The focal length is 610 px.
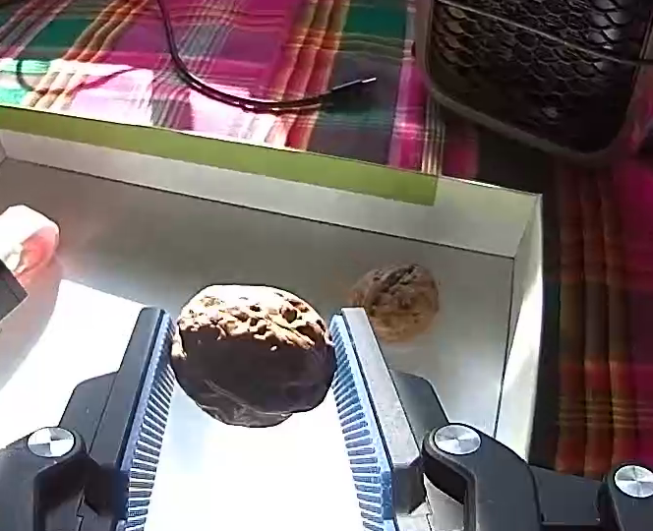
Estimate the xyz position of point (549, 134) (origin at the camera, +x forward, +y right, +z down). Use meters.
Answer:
(0.245, 0.097, -0.053)

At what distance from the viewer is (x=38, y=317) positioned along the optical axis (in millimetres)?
210

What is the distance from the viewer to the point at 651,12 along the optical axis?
0.607ft

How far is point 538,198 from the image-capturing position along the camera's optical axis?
0.20 meters

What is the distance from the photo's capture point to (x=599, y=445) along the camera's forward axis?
0.18m

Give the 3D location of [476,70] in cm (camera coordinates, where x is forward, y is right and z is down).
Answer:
(24.6, 6.6, -8.2)

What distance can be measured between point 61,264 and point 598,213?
0.740 feet

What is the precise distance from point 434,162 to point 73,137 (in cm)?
15.7

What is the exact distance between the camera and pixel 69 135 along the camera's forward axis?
0.776ft

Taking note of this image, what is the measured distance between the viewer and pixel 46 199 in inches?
9.67

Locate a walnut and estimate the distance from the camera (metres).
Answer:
(251, 355), 0.107 metres

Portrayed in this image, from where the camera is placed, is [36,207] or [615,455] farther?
[36,207]

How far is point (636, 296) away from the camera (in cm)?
22.0

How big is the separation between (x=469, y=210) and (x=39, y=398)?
16.5cm

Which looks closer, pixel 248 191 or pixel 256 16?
pixel 248 191

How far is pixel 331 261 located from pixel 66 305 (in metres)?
0.10

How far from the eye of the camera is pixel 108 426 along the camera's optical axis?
0.279 ft

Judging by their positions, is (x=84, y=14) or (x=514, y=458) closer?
(x=514, y=458)
